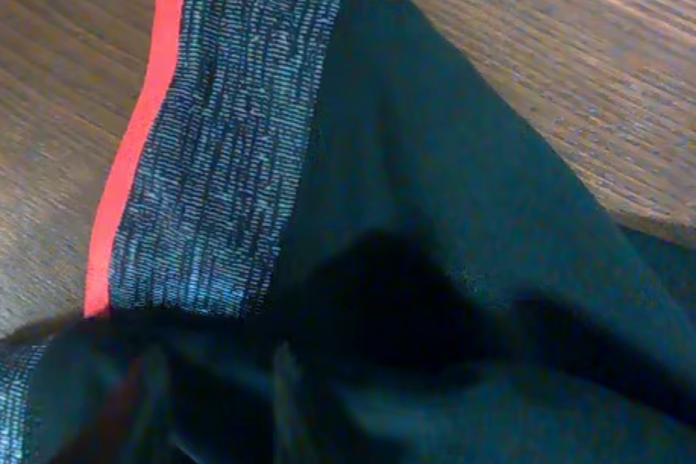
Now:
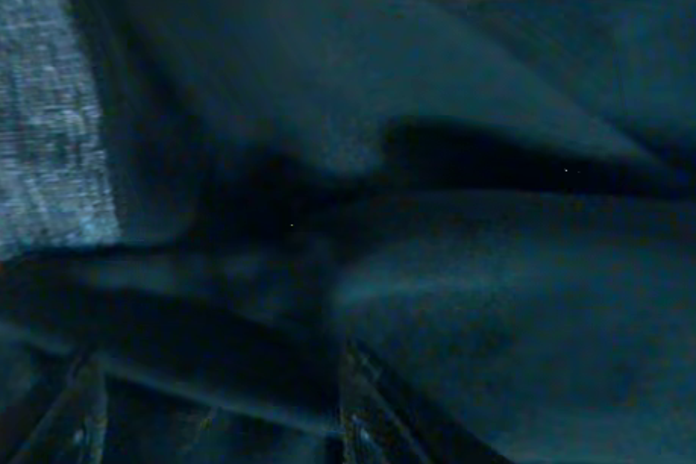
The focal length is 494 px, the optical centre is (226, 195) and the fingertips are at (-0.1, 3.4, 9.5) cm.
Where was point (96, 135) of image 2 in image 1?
[278, 232]
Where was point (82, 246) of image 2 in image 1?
[208, 322]
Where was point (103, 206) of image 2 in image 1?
[255, 297]
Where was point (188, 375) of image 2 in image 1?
out of view
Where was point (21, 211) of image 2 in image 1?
[171, 271]
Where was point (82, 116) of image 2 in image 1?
[274, 210]
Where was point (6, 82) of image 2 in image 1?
[212, 153]
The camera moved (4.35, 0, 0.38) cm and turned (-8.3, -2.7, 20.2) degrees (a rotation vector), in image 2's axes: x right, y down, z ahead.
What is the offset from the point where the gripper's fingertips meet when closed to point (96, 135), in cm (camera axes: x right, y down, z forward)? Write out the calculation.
In image 1: (278, 232)
Lens distortion: small
Corrected for the turn = (278, 232) rotated by (8.3, 2.7, -20.2) degrees = (299, 137)
Shift in x = 299 - 96 = 203 px
Pixels from centre = 299 - 226 = 73 px
Depth = (focal length · move right - pixels from centre · move ahead) / shift = (494 · 4.35 - 73 · 0.38) / 203 = (2148.9 - 27.74) / 203 = 2121.16 / 203 = 10.4 cm
Right of the camera = (x - centre x) · depth / focal length = (96 - 226) · 10.4 / 494 = -2.7 cm
Down from the camera = (y - centre y) · depth / focal length = (135 - 195) · 10.4 / 494 = -1.3 cm
Offset = (right, down, depth) - fingertips = (-2.7, -1.3, 10.4) - (-0.1, 3.4, 9.5) = (-2.6, -4.7, 0.9) cm
If I closed now, would that point be between the fingertips? no
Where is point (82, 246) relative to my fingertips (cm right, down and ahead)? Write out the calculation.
In image 1: (208, 322)
Lens distortion: small
Corrected for the turn = (208, 322) rotated by (8.3, 2.7, -20.2) degrees = (263, 244)
Shift in x = 263 - 82 = 181 px
Pixels from centre = 263 - 226 = 37 px
Depth = (focal length · move right - pixels from centre · move ahead) / shift = (494 · 4.35 - 37 · 0.38) / 181 = (2148.9 - 14.06) / 181 = 2134.84 / 181 = 11.8 cm
Right of the camera = (x - centre x) · depth / focal length = (82 - 226) · 11.8 / 494 = -3.4 cm
Down from the camera = (y - centre y) · depth / focal length = (246 - 195) · 11.8 / 494 = 1.2 cm
Offset = (right, down, depth) - fingertips = (-3.4, 1.2, 11.8) - (-0.1, 3.4, 9.5) = (-3.3, -2.2, 2.3) cm
If I closed now, would that point be between the fingertips? no
